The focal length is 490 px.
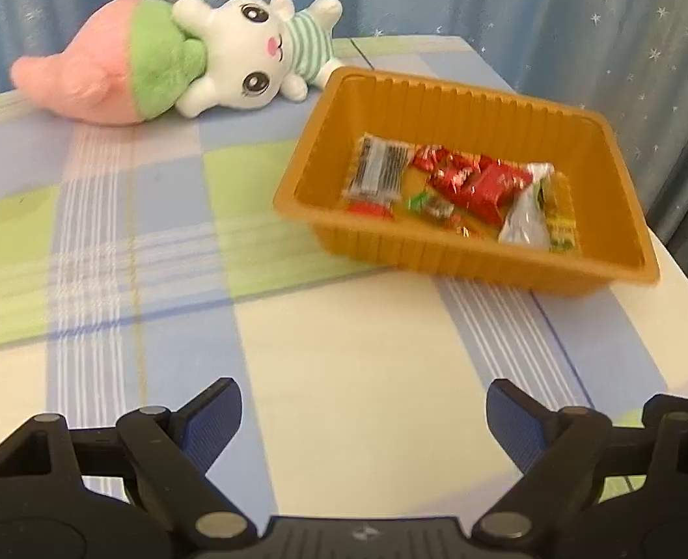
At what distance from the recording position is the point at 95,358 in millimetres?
308

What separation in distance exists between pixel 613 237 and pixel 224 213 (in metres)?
0.32

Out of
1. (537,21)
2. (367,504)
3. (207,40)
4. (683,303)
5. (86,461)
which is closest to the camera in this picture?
(86,461)

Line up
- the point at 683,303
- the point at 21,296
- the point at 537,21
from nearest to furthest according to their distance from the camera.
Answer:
the point at 21,296, the point at 683,303, the point at 537,21

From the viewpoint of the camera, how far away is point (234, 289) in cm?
35.2

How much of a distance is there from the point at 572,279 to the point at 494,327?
0.07 metres

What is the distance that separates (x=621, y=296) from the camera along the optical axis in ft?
1.19

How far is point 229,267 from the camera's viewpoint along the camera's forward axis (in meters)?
0.36

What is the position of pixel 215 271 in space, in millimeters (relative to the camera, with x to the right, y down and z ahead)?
(-98, -6, 361)

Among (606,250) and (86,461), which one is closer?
(86,461)

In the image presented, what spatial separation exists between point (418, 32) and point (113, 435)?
0.75 metres

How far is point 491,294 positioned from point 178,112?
378 mm

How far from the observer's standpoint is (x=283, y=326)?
13.20 inches

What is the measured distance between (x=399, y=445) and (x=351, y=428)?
32 mm

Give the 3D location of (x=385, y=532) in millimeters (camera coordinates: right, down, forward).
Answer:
(5, 35, 60)

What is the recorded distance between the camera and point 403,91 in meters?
0.43

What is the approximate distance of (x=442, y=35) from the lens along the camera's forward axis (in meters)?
0.70

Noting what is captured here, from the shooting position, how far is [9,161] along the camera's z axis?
0.44 meters

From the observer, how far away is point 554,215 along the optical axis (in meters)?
0.40

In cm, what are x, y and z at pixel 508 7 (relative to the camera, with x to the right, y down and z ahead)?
(29.5, -49.7, 75.4)

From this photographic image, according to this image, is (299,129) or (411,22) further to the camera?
(411,22)

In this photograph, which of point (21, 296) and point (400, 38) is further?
point (400, 38)

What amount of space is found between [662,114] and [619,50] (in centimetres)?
25.9
